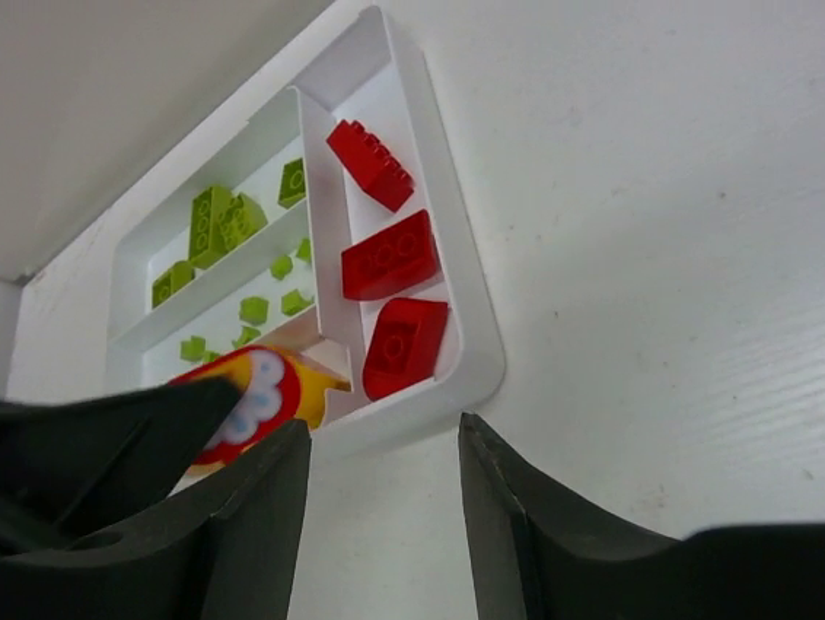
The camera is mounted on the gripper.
Q: Determine the left-right offset of the tiny green lego at (292, 190) from the fingertips. Measure in cm. A rough figure will do. Use signs: + is right.
A: -7
Q: In the approach direction, what's the distance between the fingertips and the white tray at (369, 79), in cm? A rough figure will do.
A: 34
Q: Approach-axis distance from fingertips to the tiny green lego at (292, 190), please. Measure in cm. A rough figure will do.
A: 27
Q: What's the distance between the gripper's fingertips and the lime green brick at (292, 302), in cm? A rough figure will do.
A: 25
Q: which way to nudge the arm for the white tray at (369, 79), left or right
A: left
